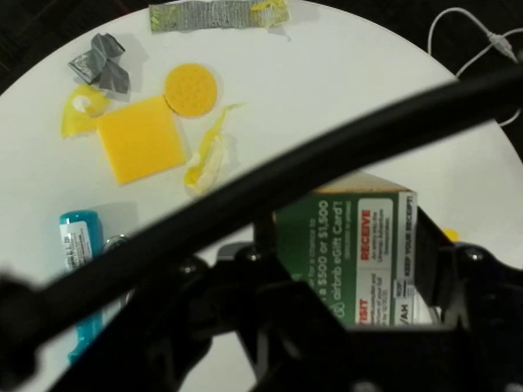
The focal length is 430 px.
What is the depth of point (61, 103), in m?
0.376
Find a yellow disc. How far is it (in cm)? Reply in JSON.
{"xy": [191, 90], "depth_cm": 38.3}
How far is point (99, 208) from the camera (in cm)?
38.1
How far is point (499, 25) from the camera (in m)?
1.195
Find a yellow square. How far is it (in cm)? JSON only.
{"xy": [141, 139], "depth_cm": 37.9}
